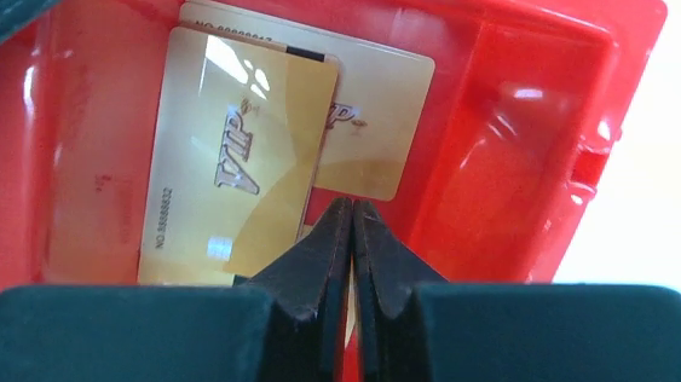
1. If the two objects switched spots, which would shift right in the camera's view, the gold credit card at (382, 86) or the gold-tan card at (243, 108)?
a: the gold credit card
b: the gold-tan card
b: the gold-tan card
2. If the image were mirrored left-to-right, which side would the gold credit card at (382, 86) be on relative to the gold-tan card at (243, 108), left or right?
a: right
b: left
b: left
3. Should the camera swing left or right to bring the bin at (538, 47) toward the centre of the view?
a: right
b: left
a: right
4. To push the bin at (538, 47) out of the shot without it ever being centred, should the camera turn left or right?
a: left
b: right
a: left
